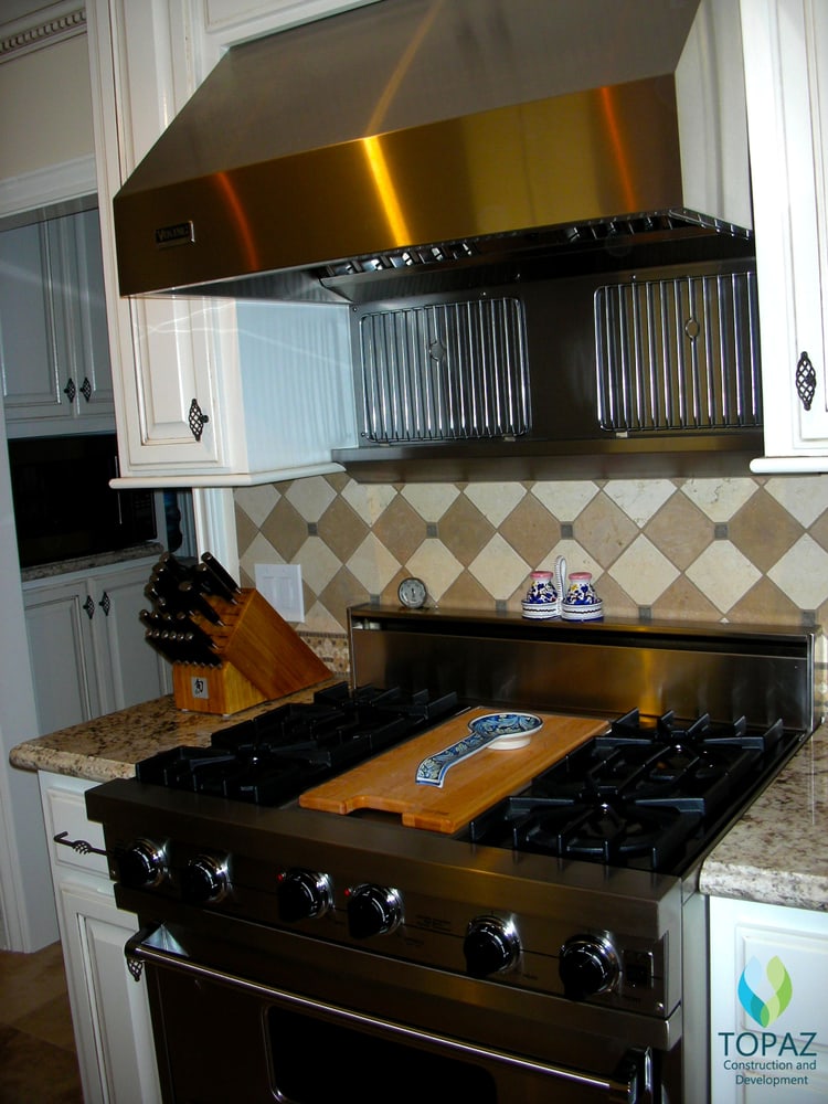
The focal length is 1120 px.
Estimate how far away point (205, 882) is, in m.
1.544
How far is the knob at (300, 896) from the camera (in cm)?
146.9
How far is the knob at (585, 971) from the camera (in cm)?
124.9
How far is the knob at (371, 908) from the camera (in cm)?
142.8
